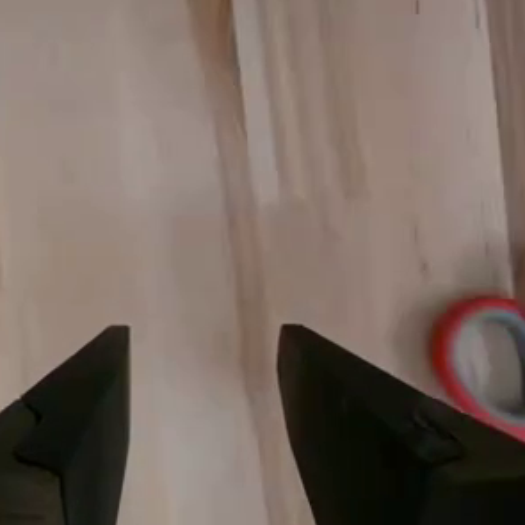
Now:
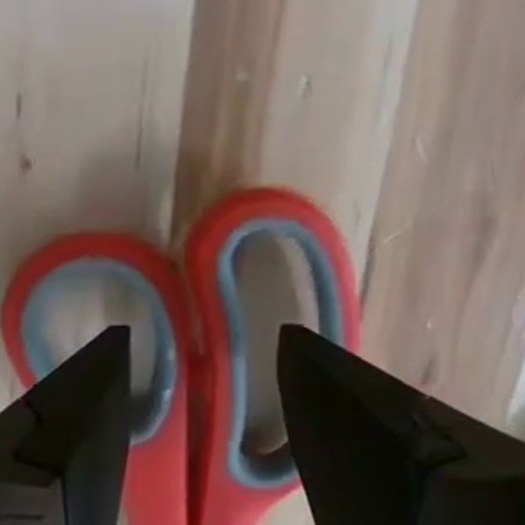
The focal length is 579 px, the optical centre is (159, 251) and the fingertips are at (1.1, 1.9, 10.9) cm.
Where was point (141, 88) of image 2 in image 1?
[481, 212]
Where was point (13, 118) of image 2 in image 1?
[413, 243]
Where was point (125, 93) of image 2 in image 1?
[472, 217]
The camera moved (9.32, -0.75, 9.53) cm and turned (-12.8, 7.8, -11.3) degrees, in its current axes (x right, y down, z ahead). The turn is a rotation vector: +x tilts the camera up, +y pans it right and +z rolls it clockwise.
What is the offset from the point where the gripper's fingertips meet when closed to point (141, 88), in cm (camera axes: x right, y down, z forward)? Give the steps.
In image 1: (481, 212)
Lens distortion: small
Without the rotation = (481, 212) rotated by (12.8, -7.8, 11.3) degrees = (406, 141)
Parallax in x = 406 − 141 = 265 px
Pixels from centre = 406 − 159 = 247 px
Depth = (focal length × move right − pixels from centre × move ahead) ÷ parallax = (579 × 9.32 − 247 × 9.53) ÷ 265 = (5396.28 − 2353.91) ÷ 265 = 3042.37 ÷ 265 = 11.5 cm
Right of the camera = (x − centre x) × depth ÷ focal length = (141 − 159) × 11.5 ÷ 579 = -0.4 cm
Down from the camera = (y − centre y) × depth ÷ focal length = (88 − 251) × 11.5 ÷ 579 = -3.2 cm
Offset = (right, down, depth) − fingertips = (-0.4, -3.2, 11.5) − (1.1, 1.9, 10.9) = (-1.5, -5.1, 0.6) cm
Between the fingers? no
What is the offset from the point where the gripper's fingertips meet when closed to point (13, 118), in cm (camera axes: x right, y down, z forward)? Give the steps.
In image 1: (413, 243)
Lens distortion: small
Without the rotation = (413, 243) rotated by (12.8, -7.8, 11.3) degrees = (337, 157)
Parallax in x = 337 − 13 = 324 px
Pixels from centre = 337 − 159 = 178 px
Depth = (focal length × move right − pixels from centre × move ahead) ÷ parallax = (579 × 9.32 − 178 × 9.53) ÷ 324 = (5396.28 − 1696.34) ÷ 324 = 3699.94 ÷ 324 = 11.4 cm
Right of the camera = (x − centre x) × depth ÷ focal length = (13 − 159) × 11.4 ÷ 579 = -2.9 cm
Down from the camera = (y − centre y) × depth ÷ focal length = (118 − 251) × 11.4 ÷ 579 = -2.6 cm
Offset = (right, down, depth) − fingertips = (-2.9, -2.6, 11.4) − (1.1, 1.9, 10.9) = (-4.0, -4.5, 0.5) cm
Between the fingers? no
